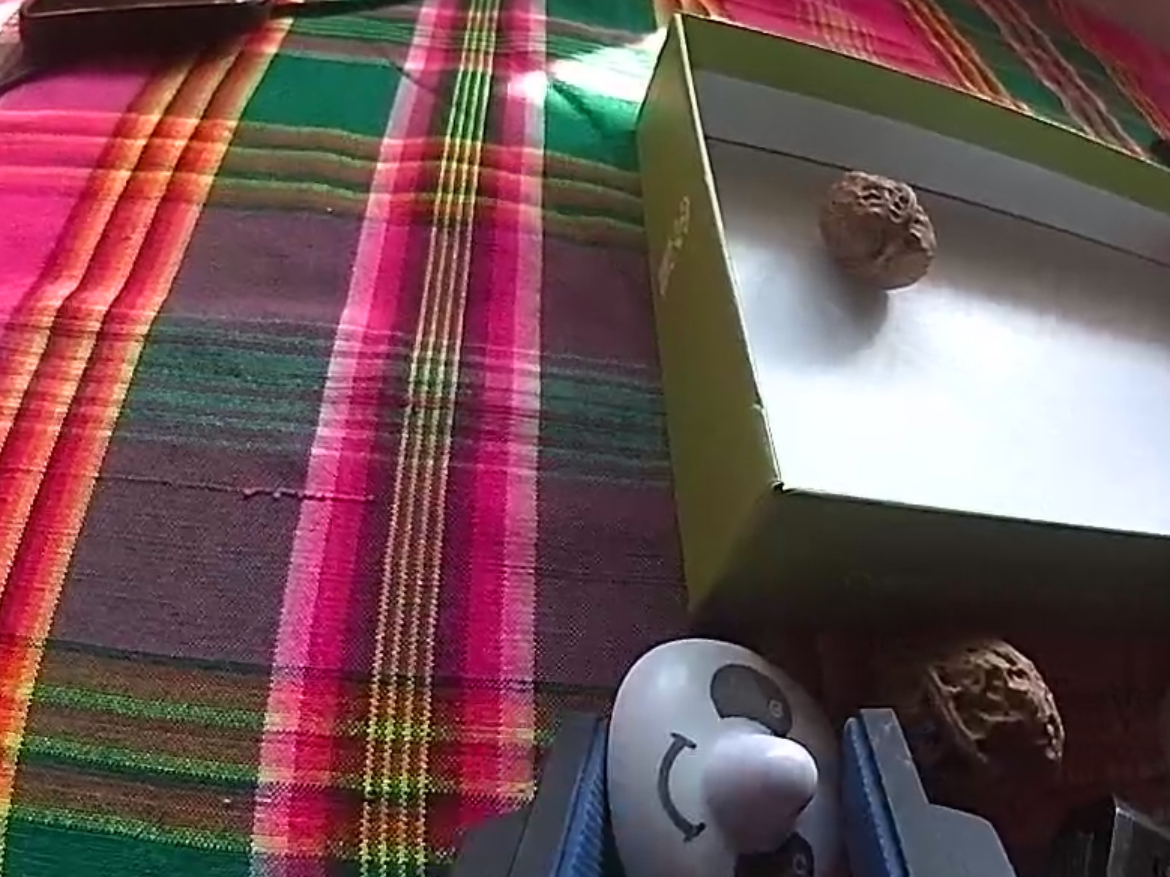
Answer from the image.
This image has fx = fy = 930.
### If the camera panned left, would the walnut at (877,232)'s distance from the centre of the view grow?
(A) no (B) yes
(B) yes

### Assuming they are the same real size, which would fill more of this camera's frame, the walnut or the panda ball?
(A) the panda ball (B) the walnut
(A) the panda ball

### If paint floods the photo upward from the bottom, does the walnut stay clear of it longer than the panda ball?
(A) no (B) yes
(B) yes

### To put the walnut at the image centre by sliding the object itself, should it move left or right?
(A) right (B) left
(B) left

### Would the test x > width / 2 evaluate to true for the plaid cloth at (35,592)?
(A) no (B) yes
(A) no

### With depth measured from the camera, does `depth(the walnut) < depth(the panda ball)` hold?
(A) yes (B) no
(B) no

